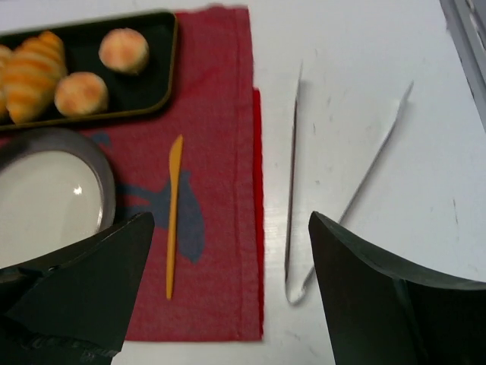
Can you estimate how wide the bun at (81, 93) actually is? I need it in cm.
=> roughly 6.4 centimeters
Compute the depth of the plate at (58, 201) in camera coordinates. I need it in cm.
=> roughly 35.7 centimeters
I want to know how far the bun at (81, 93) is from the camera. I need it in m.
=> roughly 0.367 meters
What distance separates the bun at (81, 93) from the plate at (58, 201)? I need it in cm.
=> roughly 13.6 centimeters
